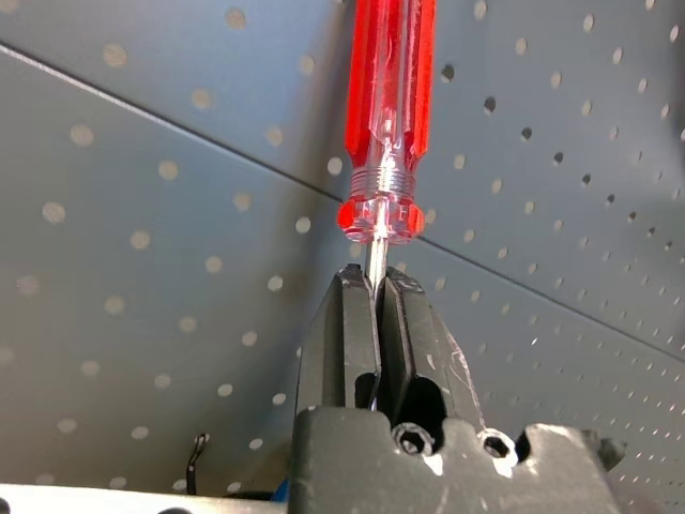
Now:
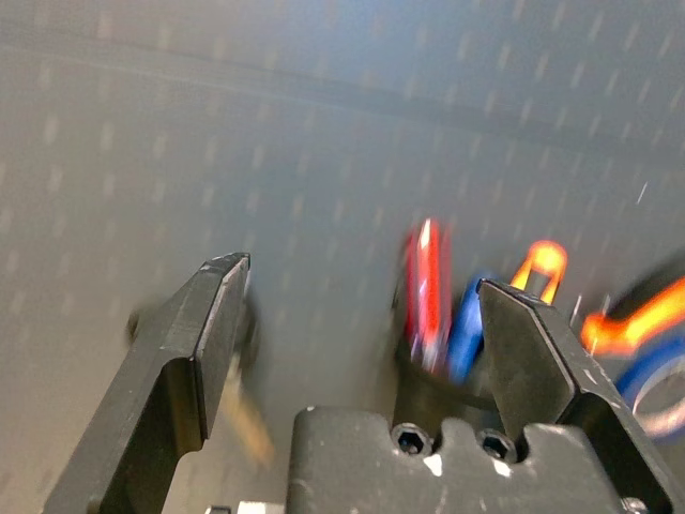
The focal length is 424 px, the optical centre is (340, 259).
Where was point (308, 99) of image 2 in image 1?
[79, 115]
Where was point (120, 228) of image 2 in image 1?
out of view
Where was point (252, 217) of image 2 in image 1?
out of view
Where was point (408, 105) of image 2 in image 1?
[255, 173]
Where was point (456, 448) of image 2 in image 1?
on the gripper
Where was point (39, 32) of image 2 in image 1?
out of view
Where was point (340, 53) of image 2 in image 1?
[155, 60]
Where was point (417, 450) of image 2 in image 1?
on the gripper
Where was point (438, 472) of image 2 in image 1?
on the gripper
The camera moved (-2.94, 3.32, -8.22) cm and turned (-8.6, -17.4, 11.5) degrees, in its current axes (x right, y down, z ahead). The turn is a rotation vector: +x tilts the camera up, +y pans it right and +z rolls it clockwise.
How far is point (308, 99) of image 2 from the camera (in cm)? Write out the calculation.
Match in image 1: (79, 115)
Lens distortion: small
Corrected for the turn = (79, 115) rotated by (8.6, 17.4, -11.5) degrees = (197, 105)
Disparity in x = 197 − 308 = -111 px
Pixels from centre = 197 − 340 = -143 px
Depth = (focal length × move right − pixels from centre × move ahead) ÷ disparity = (424 × (-2.94) − (-143) × (-8.22)) ÷ (-111) = (-1246.56 − 1175.46) ÷ (-111) = -2422.02 ÷ (-111) = 21.8 cm
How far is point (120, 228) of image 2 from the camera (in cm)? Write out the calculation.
Match in image 1: out of view, so can't triangulate
Depth by eye ≈ 22.4 cm
